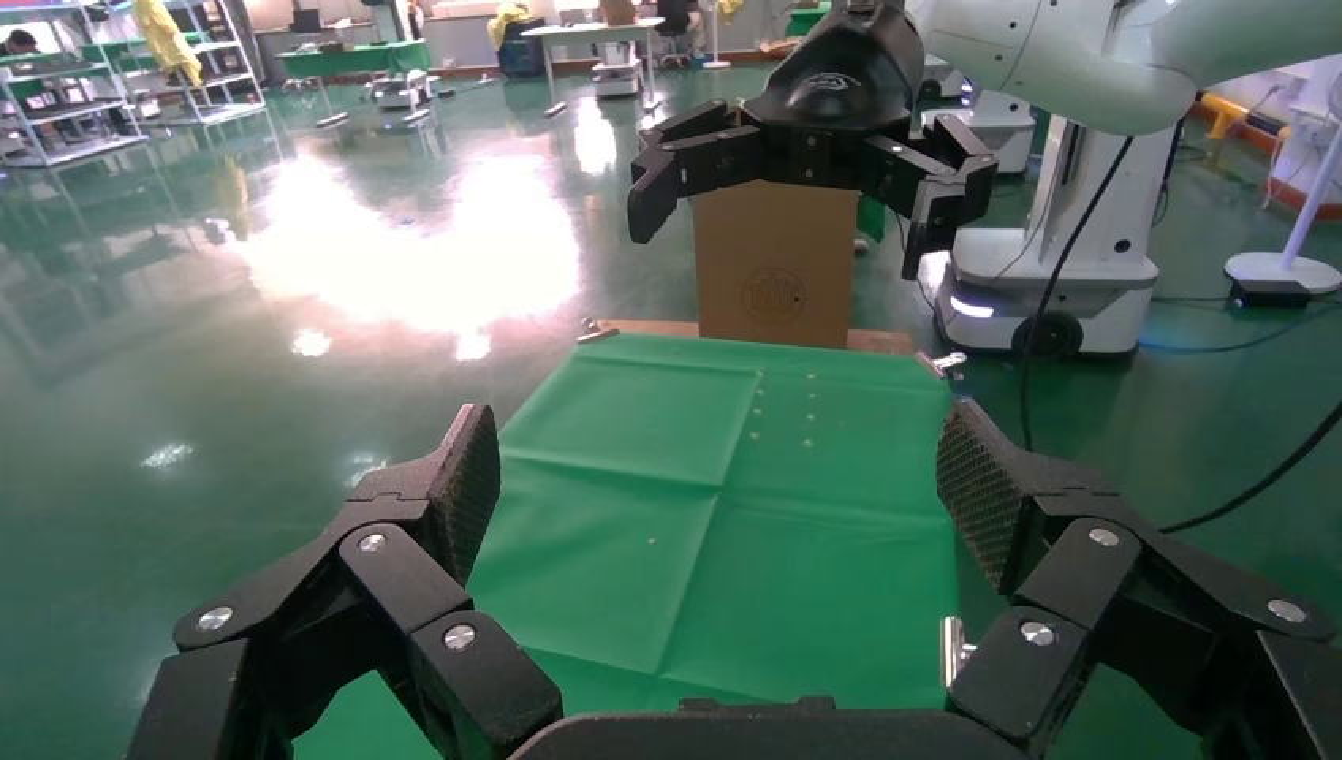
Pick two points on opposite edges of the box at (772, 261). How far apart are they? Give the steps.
Real span: about 35.8 cm
Endpoints: (696, 256), (852, 268)
Span in pixels = sqrt((852 - 696)^2 + (268 - 256)^2) = 156 px
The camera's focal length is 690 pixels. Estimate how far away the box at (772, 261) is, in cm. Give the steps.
Distance = focal length * real span / span in pixels = 690 * 35.8 / 156 = 158.3 cm
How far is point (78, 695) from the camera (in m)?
1.253
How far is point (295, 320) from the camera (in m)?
2.423
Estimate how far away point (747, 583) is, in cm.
69.8
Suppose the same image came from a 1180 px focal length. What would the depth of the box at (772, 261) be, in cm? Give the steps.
Distance = focal length * real span / span in pixels = 1180 * 35.8 / 156 = 270.8 cm
